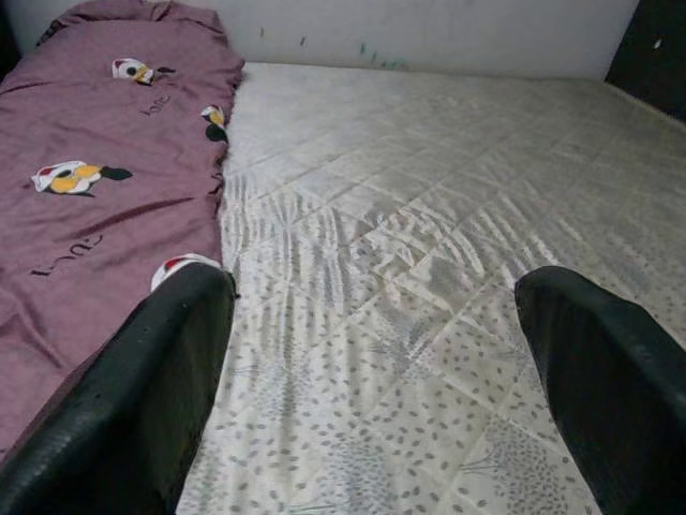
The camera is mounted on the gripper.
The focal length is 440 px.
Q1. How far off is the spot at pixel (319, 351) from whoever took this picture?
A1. The depth is 50 cm.

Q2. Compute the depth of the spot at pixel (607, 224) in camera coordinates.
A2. 77 cm.

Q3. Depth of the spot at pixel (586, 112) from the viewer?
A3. Maybe 125 cm.

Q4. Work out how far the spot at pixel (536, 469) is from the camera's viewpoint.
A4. Approximately 41 cm.

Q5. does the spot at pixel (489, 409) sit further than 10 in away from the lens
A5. Yes.

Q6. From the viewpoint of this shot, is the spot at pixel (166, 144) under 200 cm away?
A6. Yes.

